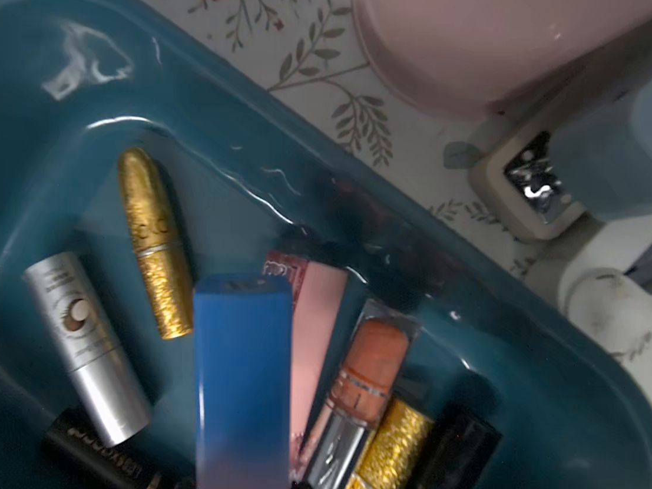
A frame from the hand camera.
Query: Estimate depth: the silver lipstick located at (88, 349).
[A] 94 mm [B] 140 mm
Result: B
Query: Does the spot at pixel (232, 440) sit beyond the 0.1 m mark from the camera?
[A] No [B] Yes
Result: A
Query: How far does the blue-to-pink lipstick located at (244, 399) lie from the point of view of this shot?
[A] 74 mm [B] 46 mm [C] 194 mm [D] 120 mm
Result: A
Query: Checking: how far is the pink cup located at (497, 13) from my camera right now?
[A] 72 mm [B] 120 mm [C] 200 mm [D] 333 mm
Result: B
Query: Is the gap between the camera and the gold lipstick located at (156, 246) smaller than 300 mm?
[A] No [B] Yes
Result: B
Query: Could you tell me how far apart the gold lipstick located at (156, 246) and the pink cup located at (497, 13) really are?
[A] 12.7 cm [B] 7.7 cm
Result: A
